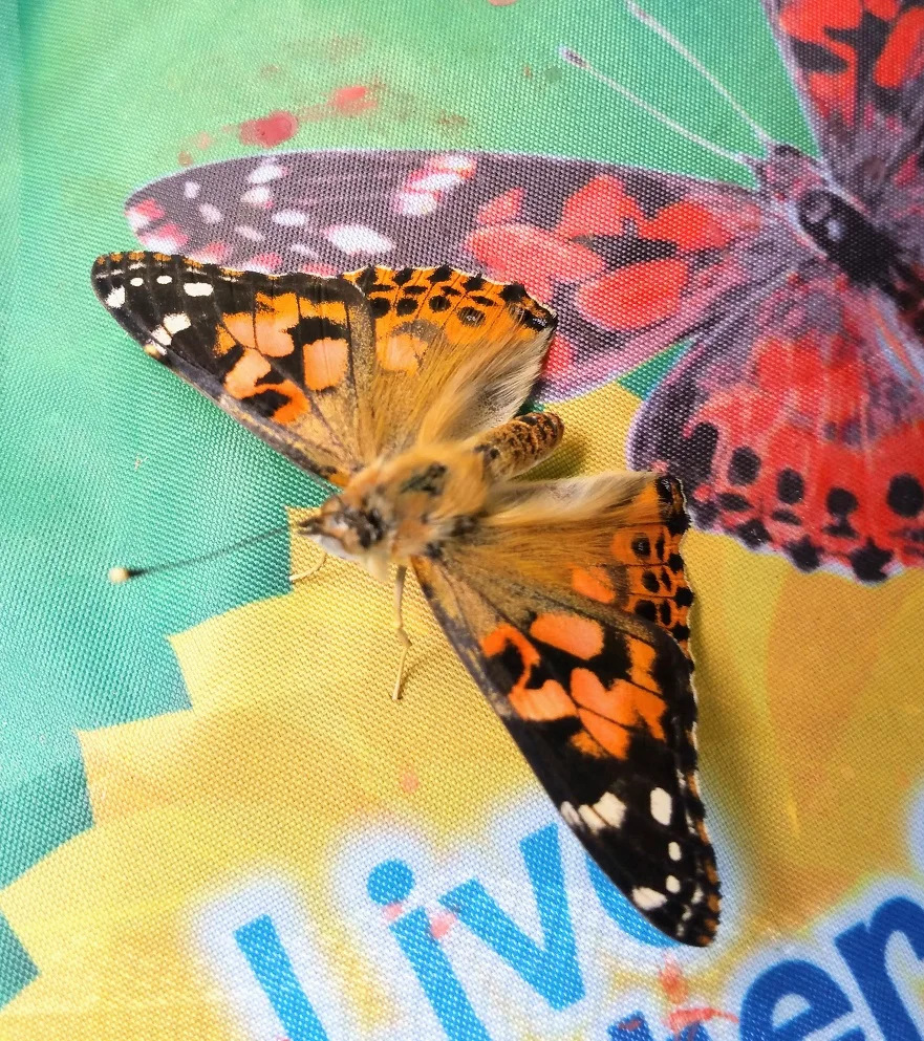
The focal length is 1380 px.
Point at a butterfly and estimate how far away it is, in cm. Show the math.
Pixel: (470, 524)
Edge pixels: (145, 252), (716, 923)
Size in the image = √((716 − 145)² + (923 − 252)²) = 881 px
Actual size ≈ 5.8 cm
Depth = focal length × actual size ÷ size in the image = 1380 × 5.8 ÷ 881 = 9.1 cm
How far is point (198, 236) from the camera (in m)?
0.103
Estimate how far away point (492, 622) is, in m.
0.088
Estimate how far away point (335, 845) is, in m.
0.088
